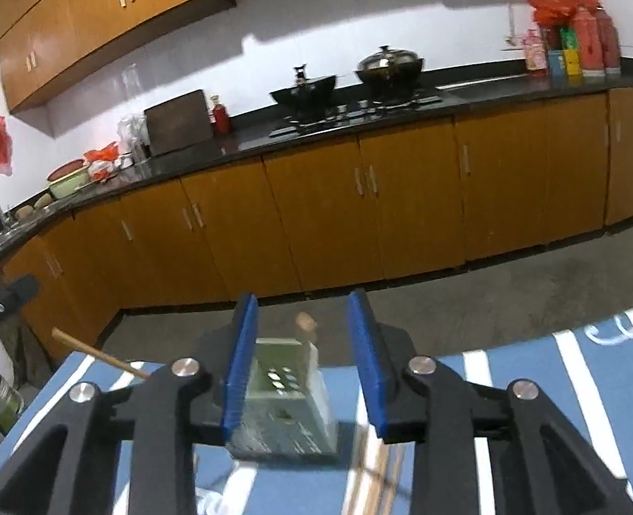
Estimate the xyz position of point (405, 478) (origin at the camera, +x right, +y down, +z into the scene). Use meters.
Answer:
(0.090, 0.224, 0.293)

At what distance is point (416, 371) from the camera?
83 millimetres

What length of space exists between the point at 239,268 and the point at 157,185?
1.749ft

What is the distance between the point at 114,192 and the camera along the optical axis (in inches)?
57.06

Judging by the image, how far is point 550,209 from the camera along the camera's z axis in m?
1.301

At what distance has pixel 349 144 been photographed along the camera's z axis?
49.44 inches

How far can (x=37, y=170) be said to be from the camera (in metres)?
1.782

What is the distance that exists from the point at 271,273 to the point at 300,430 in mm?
1319

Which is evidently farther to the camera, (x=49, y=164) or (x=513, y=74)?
(x=49, y=164)

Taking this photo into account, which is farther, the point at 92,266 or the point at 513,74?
the point at 92,266

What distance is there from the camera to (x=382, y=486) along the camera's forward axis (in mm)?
288

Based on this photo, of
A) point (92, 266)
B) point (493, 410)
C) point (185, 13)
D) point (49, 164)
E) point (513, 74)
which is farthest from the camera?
point (49, 164)

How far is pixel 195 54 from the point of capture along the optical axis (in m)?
1.609

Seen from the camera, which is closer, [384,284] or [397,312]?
[397,312]

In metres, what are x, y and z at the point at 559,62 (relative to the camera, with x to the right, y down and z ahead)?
(1.267, -0.937, 1.258)

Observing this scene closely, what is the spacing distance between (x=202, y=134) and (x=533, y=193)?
170.2 centimetres

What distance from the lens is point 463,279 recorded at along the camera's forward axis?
1.487 metres

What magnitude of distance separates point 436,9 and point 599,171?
1.132 meters

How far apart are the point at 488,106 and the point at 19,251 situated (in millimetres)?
2102

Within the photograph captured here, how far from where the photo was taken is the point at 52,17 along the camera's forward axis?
3.804ft

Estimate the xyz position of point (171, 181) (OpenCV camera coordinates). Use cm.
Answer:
(-62.6, -31.8, 139.4)

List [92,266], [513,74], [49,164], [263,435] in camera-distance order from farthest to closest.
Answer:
[49,164] > [92,266] > [513,74] > [263,435]

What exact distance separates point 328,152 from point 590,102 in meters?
1.175
